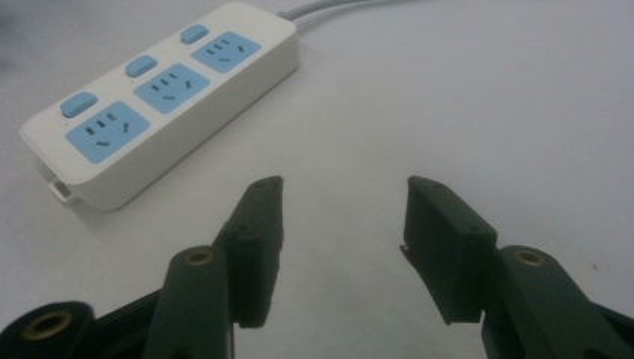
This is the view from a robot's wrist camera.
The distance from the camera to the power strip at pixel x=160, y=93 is 18.5 cm.
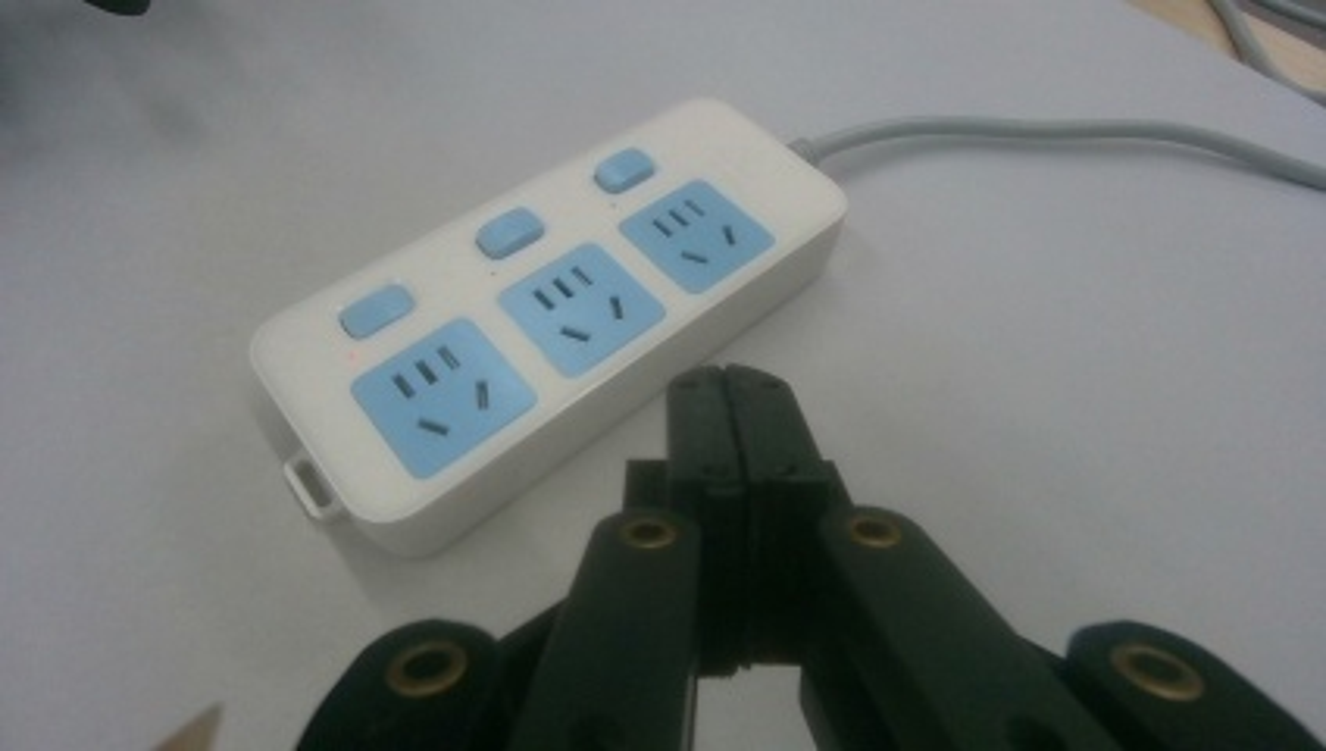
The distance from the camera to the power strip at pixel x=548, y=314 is 17.8 cm.
